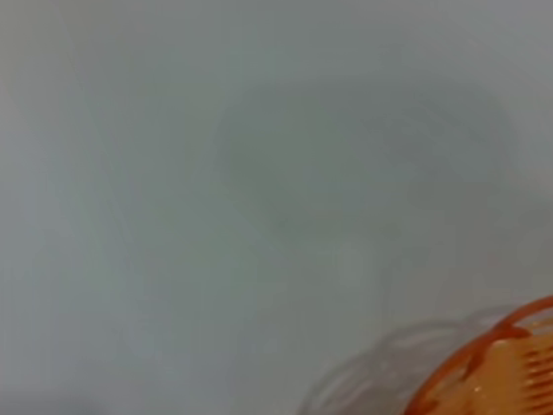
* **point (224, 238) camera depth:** 25 centimetres
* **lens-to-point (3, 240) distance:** 23 centimetres
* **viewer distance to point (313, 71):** 29 centimetres
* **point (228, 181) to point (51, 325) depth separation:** 4 centimetres
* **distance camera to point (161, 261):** 24 centimetres
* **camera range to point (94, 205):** 24 centimetres
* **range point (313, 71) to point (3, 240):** 12 centimetres
